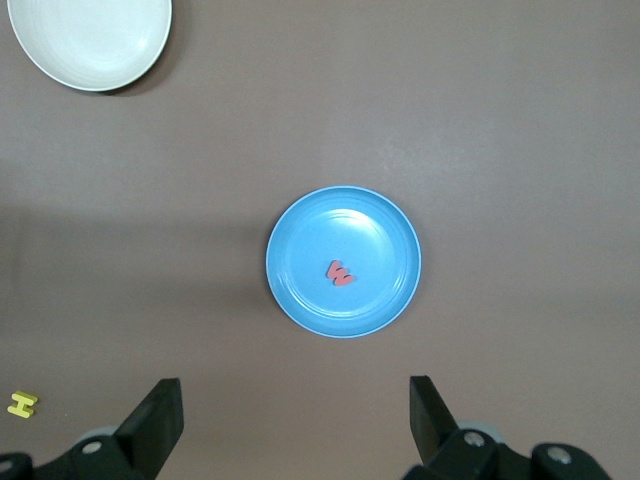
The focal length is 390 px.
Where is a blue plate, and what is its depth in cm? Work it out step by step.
Pixel: (343, 250)
Edges: (266, 262), (420, 262)
Apparent span = 420 − 266 = 154 px
Real span ≈ 19.7 cm
Distance from the camera = focal length × real span ÷ apparent span = 390 × 19.7 ÷ 154 = 49.9 cm
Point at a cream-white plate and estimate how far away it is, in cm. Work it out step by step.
Pixel: (94, 45)
Edges: (21, 45), (164, 45)
Apparent span = 164 − 21 = 143 px
Real span ≈ 17.7 cm
Distance from the camera = focal length × real span ÷ apparent span = 390 × 17.7 ÷ 143 = 48.3 cm
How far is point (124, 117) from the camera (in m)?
0.50
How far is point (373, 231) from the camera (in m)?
0.51
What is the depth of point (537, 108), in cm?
49.0
